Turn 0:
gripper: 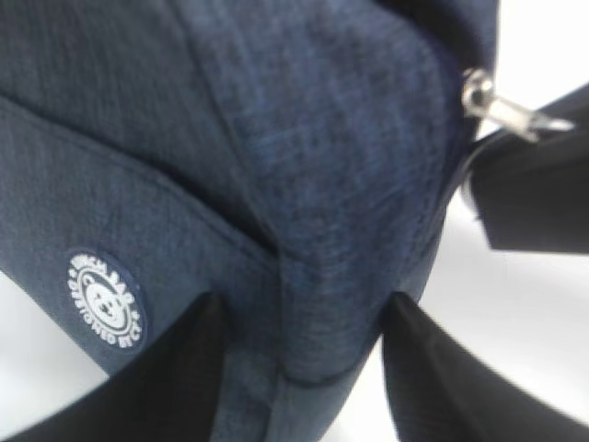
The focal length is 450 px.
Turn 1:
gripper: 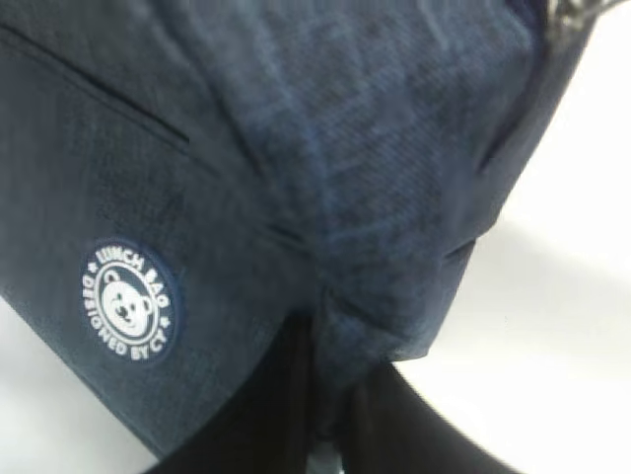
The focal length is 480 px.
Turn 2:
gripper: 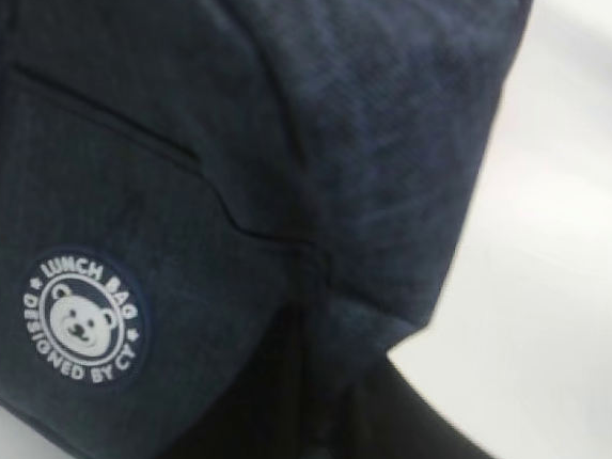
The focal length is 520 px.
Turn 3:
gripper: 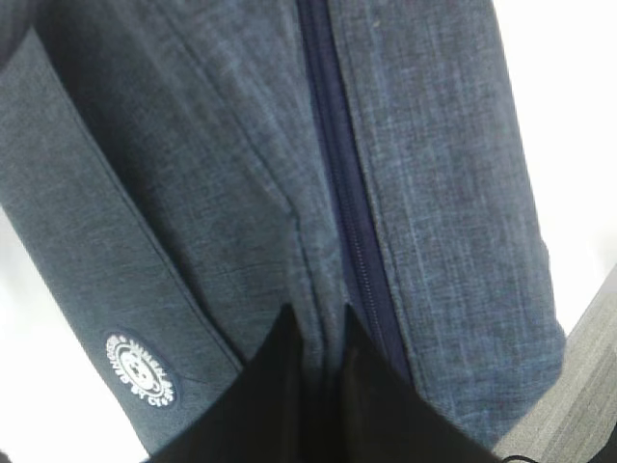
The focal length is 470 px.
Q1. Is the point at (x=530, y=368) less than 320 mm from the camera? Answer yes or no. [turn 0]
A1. yes

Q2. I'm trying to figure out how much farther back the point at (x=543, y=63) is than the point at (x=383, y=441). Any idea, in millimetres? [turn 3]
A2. 380 mm

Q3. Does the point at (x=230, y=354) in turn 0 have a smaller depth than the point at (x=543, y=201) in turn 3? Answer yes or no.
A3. yes

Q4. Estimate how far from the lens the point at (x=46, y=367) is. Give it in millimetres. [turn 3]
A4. 233 mm

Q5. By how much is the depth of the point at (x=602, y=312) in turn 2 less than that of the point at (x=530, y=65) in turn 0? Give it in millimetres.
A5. 142 mm

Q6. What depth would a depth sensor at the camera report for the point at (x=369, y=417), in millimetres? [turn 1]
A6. 76 mm

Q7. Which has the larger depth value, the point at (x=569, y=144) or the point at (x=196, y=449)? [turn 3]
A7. the point at (x=569, y=144)

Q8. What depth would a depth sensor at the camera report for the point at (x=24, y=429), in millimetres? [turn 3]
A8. 227 mm

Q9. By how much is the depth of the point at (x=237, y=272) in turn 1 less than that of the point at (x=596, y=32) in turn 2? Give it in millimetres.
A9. 274 mm

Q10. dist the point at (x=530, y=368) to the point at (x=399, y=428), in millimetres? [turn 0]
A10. 181 mm

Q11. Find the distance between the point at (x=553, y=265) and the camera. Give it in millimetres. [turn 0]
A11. 288 mm

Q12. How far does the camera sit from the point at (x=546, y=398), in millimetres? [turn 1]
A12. 236 mm

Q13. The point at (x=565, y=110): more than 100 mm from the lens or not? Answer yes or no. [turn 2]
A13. yes

